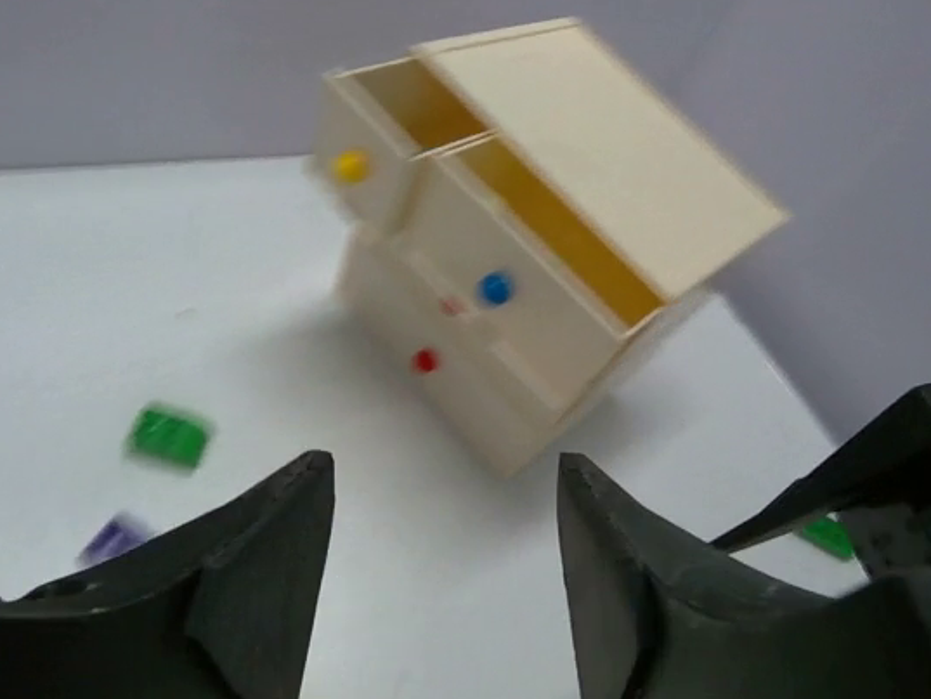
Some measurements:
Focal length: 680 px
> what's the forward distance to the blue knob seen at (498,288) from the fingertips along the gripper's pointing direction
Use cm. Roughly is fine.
21 centimetres.
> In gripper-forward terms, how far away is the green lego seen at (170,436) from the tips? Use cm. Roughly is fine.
19 centimetres.
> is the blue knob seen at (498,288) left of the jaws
No.
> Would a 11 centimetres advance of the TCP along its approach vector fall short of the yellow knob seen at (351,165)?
Yes.
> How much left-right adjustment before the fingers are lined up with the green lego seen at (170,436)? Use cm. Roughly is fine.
20 centimetres to the left.
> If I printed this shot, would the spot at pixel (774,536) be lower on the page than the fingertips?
Yes.
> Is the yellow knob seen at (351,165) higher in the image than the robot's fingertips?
Yes.
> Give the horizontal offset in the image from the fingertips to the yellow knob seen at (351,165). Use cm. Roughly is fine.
6 centimetres to the left.
